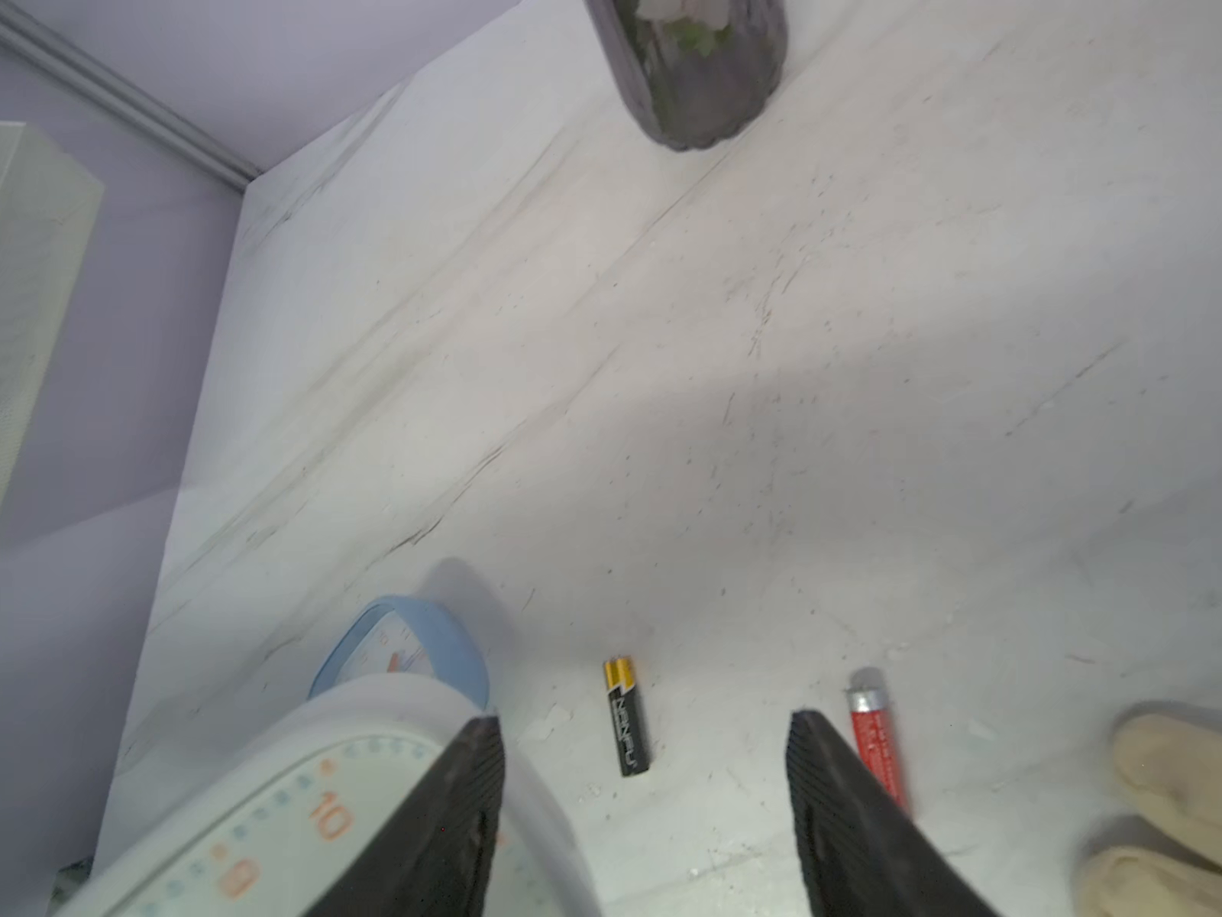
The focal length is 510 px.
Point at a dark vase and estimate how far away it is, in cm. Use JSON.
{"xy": [697, 55], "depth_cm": 26.8}
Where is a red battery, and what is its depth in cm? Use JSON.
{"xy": [865, 698], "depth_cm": 20.4}
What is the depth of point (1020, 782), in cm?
18.7
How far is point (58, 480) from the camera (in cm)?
49.7
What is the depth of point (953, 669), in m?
0.204
